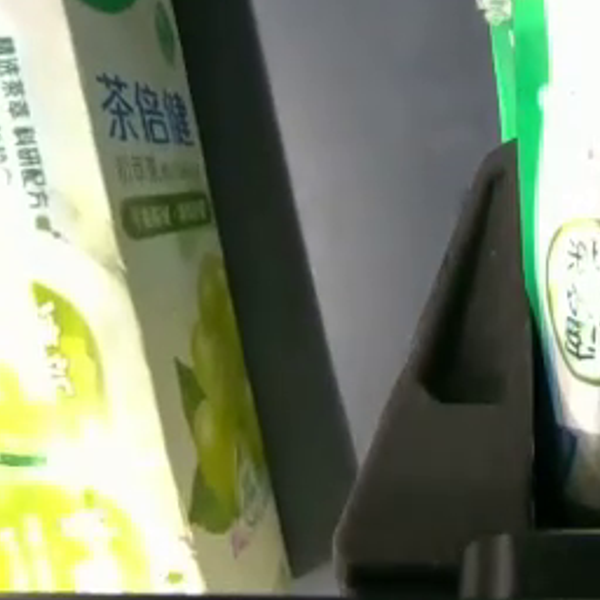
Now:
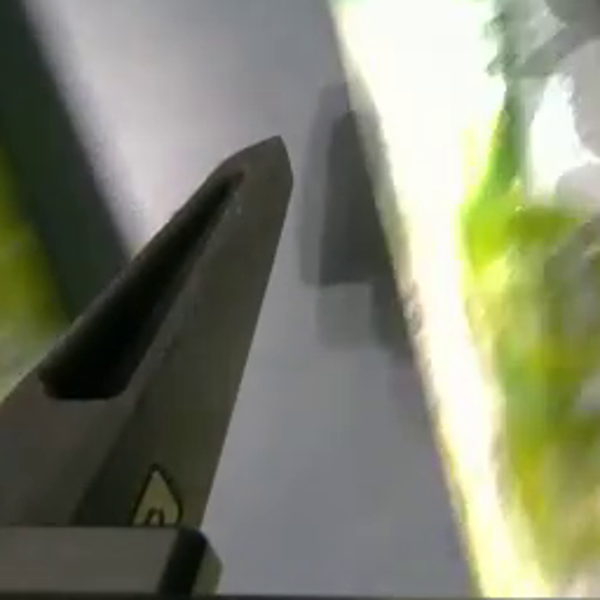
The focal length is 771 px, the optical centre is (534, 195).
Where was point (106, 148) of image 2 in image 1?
[321, 319]
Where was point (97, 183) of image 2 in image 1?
[309, 348]
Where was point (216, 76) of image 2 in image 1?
[419, 266]
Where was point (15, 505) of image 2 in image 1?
on the gripper
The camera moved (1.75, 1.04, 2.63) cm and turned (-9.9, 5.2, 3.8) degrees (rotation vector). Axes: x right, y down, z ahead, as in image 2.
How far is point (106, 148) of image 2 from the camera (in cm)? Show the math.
Match in image 1: (321, 319)
Lens distortion: small
Without the rotation = (321, 319) rotated by (9.9, -5.2, -3.8) degrees = (252, 203)
Shift in x = 252 - 106 = 146 px
Pixels from centre = 252 - 534 = -282 px
Depth = (focal length × move right - pixels from centre × move ahead) / shift = (771 × 1.75 - (-282) × 2.63) / 146 = (1349.25 - (-741.66)) / 146 = 2090.91 / 146 = 14.3 cm
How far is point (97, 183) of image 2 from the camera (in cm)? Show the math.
Match in image 1: (309, 348)
Lens distortion: small
Without the rotation = (309, 348) rotated by (9.9, -5.2, -3.8) degrees = (243, 232)
Shift in x = 243 - 97 = 146 px
Pixels from centre = 243 - 534 = -291 px
Depth = (focal length × move right - pixels from centre × move ahead) / shift = (771 × 1.75 - (-291) × 2.63) / 146 = (1349.25 - (-765.33)) / 146 = 2114.58 / 146 = 14.5 cm
